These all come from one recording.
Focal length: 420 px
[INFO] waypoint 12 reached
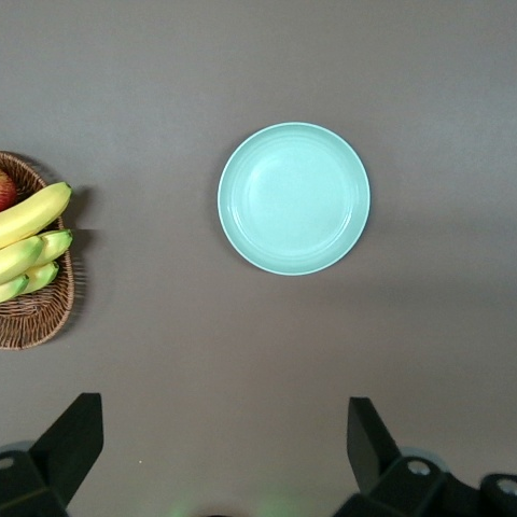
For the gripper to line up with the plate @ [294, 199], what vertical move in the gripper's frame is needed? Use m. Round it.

Up: 0.11 metres.

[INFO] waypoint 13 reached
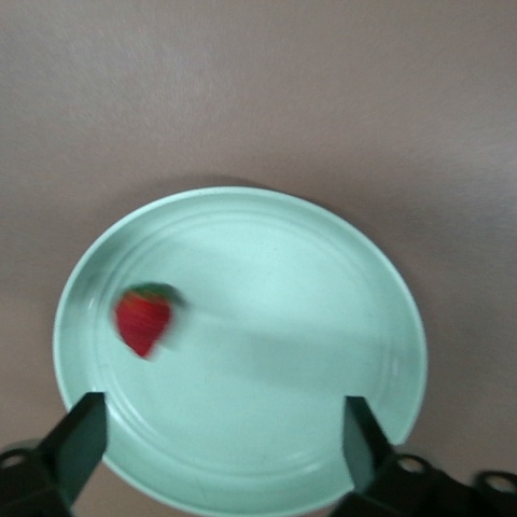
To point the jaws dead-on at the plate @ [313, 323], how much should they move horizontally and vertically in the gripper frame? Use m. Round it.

Right: 0.04 metres, up: 0.02 metres.

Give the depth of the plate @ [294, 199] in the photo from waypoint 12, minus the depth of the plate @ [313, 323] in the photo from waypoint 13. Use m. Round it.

0.33 metres.

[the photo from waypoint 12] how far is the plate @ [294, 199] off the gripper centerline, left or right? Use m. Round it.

Right: 0.07 metres.

